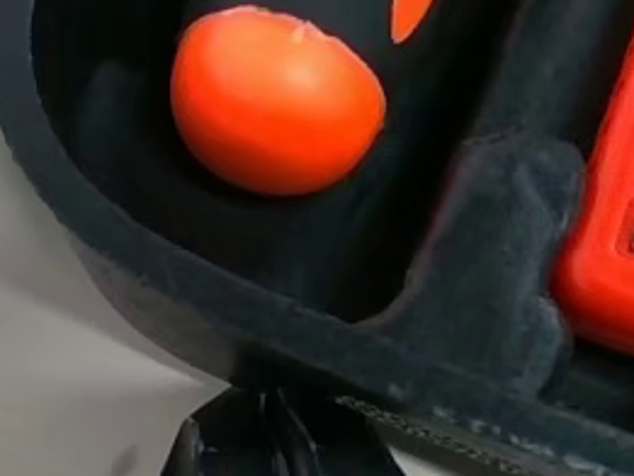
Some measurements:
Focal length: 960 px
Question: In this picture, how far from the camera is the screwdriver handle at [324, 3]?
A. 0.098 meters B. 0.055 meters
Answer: A. 0.098 meters

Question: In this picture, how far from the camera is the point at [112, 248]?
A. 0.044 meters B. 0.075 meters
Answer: B. 0.075 meters

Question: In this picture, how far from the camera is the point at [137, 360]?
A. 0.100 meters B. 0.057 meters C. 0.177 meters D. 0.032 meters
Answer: A. 0.100 meters

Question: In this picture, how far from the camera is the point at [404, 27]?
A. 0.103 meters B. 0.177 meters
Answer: A. 0.103 meters

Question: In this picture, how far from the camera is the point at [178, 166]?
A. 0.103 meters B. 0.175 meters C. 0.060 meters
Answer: A. 0.103 meters

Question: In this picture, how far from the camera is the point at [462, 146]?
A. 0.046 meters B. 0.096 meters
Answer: B. 0.096 meters

